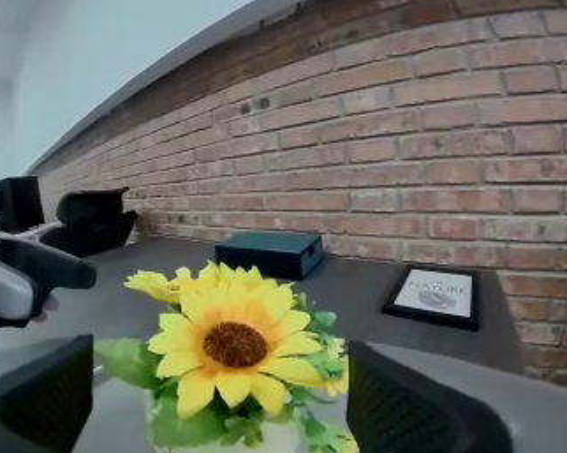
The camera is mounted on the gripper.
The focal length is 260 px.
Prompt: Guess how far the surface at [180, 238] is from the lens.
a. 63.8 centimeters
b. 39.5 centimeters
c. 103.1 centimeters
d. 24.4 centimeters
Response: c.

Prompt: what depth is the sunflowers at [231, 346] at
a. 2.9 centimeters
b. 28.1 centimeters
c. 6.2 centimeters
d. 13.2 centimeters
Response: d.

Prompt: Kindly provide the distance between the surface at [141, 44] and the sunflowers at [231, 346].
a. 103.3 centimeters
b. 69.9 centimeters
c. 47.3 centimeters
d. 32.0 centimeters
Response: a.

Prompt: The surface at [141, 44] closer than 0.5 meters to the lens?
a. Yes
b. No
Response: b.

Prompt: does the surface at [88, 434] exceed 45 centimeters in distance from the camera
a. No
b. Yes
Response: a.

